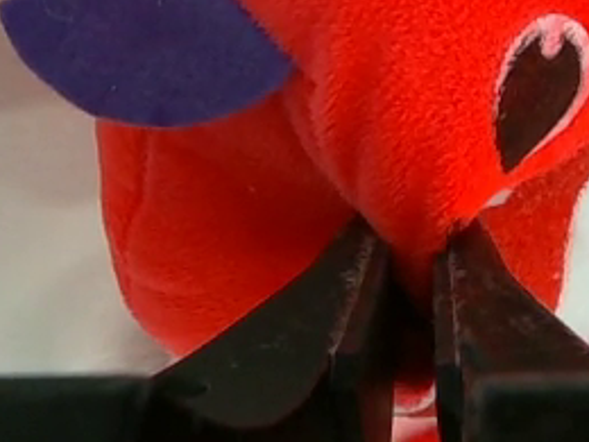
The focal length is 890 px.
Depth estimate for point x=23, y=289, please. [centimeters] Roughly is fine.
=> 25 cm.
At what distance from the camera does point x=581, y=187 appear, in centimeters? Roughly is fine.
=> 13 cm.
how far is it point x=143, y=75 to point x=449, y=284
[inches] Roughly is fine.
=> 2 in.
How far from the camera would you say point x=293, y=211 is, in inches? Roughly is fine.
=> 5 in.
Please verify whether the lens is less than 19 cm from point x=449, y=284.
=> Yep.
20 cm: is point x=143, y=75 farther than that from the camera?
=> Nope.
